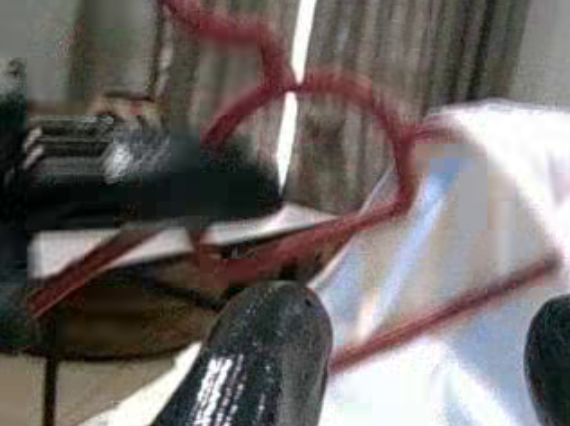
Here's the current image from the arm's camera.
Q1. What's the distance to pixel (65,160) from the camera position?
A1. 7.4 inches

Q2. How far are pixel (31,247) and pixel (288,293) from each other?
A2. 4.6 inches

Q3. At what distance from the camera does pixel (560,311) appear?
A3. 3.5 inches

